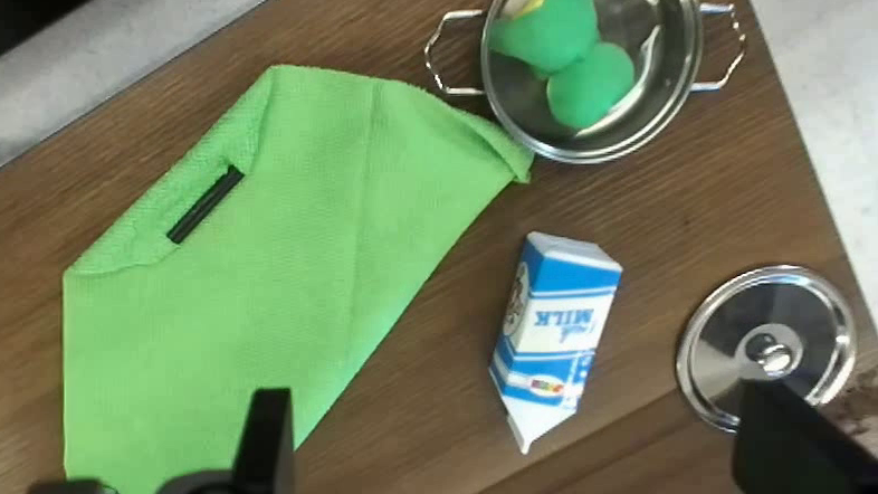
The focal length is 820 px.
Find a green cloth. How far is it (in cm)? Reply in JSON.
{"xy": [238, 311], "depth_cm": 42.1}
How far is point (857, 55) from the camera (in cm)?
99.0
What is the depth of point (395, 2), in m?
0.377
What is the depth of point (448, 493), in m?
0.468
